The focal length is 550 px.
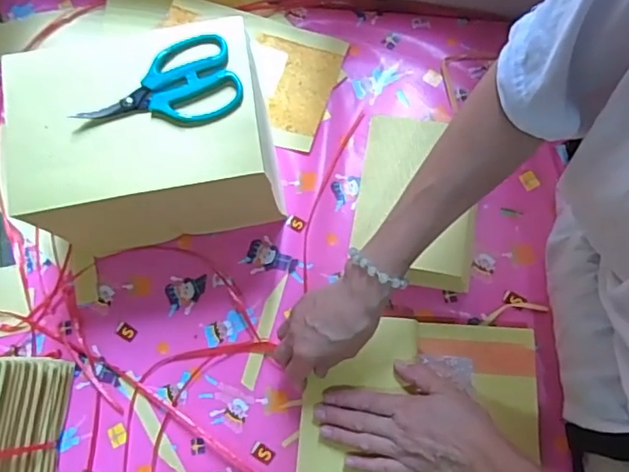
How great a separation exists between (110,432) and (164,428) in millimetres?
57

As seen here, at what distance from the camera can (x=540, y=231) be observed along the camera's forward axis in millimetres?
610

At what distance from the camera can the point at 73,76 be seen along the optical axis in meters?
0.513

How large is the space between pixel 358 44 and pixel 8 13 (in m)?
0.469

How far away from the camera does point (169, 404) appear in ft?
1.898

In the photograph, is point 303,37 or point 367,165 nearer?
point 367,165

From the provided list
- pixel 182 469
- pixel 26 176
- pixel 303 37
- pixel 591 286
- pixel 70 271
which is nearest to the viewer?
pixel 591 286

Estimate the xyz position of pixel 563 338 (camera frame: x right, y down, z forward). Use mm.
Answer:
(223, 91, 486)

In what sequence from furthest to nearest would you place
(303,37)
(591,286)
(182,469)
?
1. (303,37)
2. (182,469)
3. (591,286)

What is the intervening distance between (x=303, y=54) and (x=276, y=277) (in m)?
0.287

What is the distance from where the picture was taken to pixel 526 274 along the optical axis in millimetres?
601

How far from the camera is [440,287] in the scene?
60.2cm

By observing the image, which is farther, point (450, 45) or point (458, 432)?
point (450, 45)

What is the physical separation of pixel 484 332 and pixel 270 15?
46.9cm

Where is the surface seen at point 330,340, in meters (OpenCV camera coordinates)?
(0.014, 0.093, 0.484)

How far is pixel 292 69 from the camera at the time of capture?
684mm

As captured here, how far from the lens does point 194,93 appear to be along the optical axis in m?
0.497

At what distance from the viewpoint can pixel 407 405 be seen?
508mm

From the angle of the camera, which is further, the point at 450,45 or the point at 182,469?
the point at 450,45

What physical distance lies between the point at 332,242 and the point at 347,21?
0.969ft

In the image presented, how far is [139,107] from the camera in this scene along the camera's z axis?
19.64 inches

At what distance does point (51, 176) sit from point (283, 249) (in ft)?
0.823

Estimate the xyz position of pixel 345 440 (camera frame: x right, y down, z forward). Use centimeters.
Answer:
(2.9, 19.4, 52.1)
